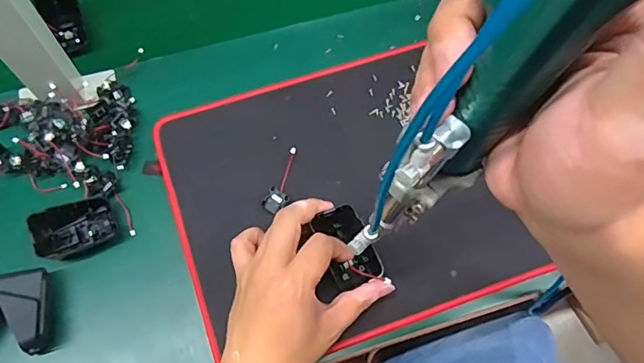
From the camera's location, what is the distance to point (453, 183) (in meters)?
0.244

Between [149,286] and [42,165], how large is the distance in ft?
0.516

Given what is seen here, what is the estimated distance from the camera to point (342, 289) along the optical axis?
0.389 metres

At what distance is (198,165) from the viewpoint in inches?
17.83

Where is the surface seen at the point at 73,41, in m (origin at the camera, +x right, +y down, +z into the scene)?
(-0.269, -0.152, 0.481)

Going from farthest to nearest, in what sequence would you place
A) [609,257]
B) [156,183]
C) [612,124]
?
[156,183] → [609,257] → [612,124]

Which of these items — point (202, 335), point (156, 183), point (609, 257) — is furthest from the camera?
point (156, 183)

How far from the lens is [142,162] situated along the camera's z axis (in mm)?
452

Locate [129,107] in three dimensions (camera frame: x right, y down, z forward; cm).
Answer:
(-19.4, -7.5, 45.1)

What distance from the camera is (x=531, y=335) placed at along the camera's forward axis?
1.792ft

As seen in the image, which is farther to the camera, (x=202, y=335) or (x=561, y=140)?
(x=202, y=335)

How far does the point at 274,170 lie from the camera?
463 mm

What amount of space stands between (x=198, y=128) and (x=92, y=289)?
18.2 centimetres

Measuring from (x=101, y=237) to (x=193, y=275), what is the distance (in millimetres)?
93

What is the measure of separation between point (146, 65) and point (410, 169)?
14.80 inches

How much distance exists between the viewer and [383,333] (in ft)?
1.371

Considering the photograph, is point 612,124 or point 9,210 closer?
point 612,124

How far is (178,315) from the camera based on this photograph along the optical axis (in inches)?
15.98

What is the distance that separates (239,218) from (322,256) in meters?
0.115

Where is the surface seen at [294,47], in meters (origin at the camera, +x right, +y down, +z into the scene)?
(-0.031, -0.148, 0.512)

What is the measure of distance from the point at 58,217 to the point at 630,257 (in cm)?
41.3

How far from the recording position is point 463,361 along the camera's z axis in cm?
54.4
